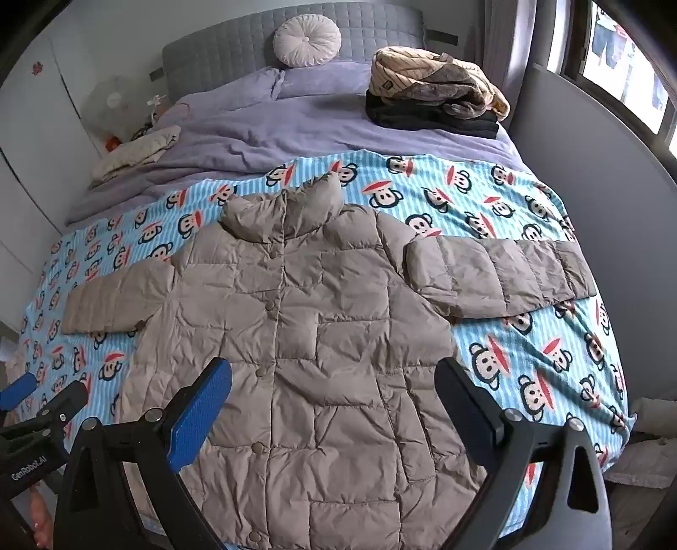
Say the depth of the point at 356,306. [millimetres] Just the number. 365
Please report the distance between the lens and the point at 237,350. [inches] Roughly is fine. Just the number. 14
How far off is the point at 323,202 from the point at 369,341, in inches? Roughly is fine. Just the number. 10
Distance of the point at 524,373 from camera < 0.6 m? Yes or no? yes
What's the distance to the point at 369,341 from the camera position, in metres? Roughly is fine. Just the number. 0.34
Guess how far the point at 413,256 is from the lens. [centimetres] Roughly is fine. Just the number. 39
